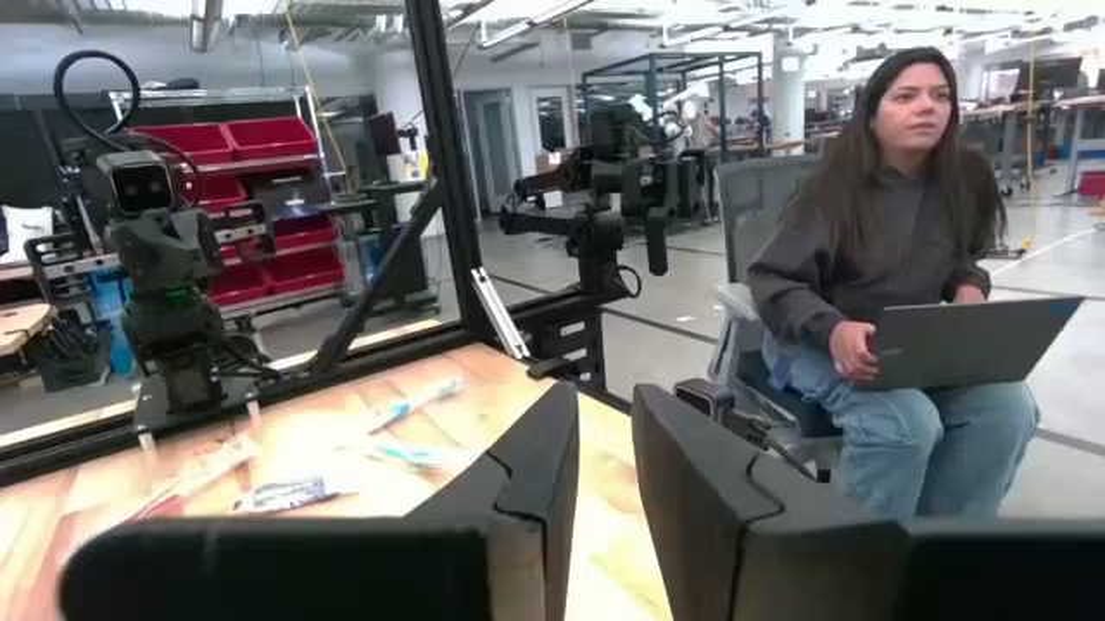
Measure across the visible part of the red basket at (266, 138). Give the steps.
Actual size ≈ 48.2 cm
Edge pixels: (230, 141), (312, 135)
Apparent size = sqrt((312 - 230)^2 + (141 - 135)^2) = 82 px
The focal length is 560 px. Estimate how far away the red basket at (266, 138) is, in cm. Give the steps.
Distance = focal length * actual size / apparent size = 560 * 48.2 / 82 = 329.2 cm
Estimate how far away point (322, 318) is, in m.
3.92
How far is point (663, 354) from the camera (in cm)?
273.2
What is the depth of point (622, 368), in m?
2.63
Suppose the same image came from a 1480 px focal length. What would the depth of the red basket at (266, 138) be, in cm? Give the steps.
Distance = focal length * actual size / apparent size = 1480 * 48.2 / 82 = 870.0 cm
